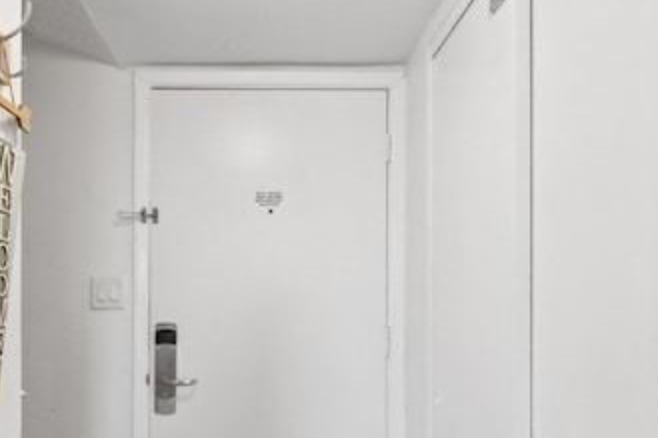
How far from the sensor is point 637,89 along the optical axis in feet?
3.55

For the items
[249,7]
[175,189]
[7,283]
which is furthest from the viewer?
[175,189]

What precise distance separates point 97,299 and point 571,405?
5.96 feet

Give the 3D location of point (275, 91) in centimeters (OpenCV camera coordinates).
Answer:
(-23, -51, 259)

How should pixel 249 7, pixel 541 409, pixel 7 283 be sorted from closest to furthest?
pixel 7 283 → pixel 541 409 → pixel 249 7

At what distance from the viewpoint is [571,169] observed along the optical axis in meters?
1.31

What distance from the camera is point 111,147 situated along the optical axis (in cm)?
249

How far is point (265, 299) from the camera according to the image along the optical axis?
247 centimetres

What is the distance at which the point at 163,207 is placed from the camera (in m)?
2.48

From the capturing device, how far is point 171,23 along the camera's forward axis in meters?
2.17

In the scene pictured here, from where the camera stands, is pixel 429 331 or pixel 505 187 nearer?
pixel 505 187

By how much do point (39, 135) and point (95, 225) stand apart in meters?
0.42

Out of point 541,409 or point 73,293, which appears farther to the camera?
point 73,293

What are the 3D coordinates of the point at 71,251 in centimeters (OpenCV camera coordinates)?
(-104, 13, 242)

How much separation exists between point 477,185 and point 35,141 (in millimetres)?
1736

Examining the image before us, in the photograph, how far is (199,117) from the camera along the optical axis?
2.55 metres

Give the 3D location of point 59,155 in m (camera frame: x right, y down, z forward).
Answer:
(-1.08, -0.25, 2.46)

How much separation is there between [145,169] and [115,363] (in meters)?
0.79

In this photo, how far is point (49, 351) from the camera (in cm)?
235

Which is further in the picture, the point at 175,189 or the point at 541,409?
the point at 175,189

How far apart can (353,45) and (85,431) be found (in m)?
1.82

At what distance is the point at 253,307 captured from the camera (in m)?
2.47

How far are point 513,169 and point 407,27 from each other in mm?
983
